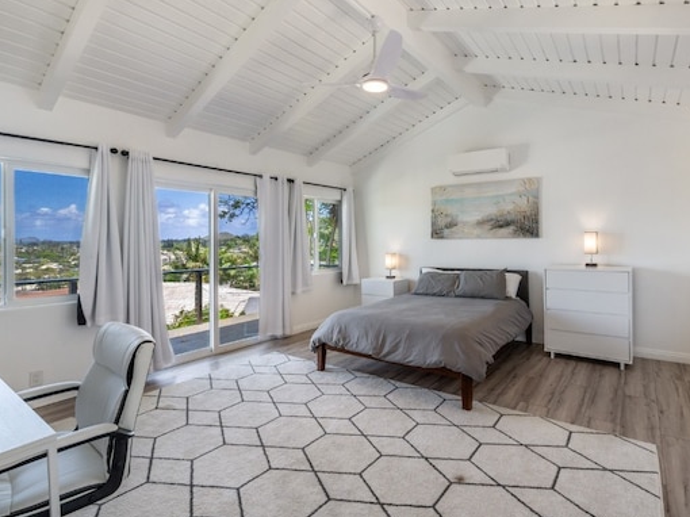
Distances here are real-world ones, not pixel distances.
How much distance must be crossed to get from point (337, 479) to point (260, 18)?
333 centimetres

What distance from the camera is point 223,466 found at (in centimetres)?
241

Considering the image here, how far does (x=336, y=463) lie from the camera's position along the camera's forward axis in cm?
237

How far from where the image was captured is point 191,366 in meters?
4.32

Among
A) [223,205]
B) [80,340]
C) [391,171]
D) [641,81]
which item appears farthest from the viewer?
[391,171]

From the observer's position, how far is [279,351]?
474cm

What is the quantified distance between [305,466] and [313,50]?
11.4 ft

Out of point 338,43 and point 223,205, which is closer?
point 338,43

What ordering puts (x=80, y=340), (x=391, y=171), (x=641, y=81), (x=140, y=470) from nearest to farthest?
(x=140, y=470)
(x=641, y=81)
(x=80, y=340)
(x=391, y=171)

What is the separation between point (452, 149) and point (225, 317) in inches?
149

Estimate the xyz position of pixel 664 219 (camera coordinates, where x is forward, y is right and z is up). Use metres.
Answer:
(3.79, 3.42, 0.41)

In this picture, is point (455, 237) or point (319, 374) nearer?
point (319, 374)

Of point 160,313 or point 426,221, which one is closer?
point 160,313

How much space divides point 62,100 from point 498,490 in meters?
4.45

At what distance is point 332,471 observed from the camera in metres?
2.29

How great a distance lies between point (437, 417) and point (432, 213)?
128 inches

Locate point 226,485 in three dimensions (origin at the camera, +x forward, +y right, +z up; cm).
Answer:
(223, -64, -124)

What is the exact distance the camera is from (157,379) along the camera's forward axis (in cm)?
395

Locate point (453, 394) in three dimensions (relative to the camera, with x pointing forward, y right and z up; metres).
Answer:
(3.26, 0.94, -1.16)

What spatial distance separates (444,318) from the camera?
3.45 meters

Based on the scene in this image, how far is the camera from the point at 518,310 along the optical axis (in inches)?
163

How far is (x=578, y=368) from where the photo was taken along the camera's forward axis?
3732mm

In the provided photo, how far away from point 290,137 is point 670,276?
187 inches
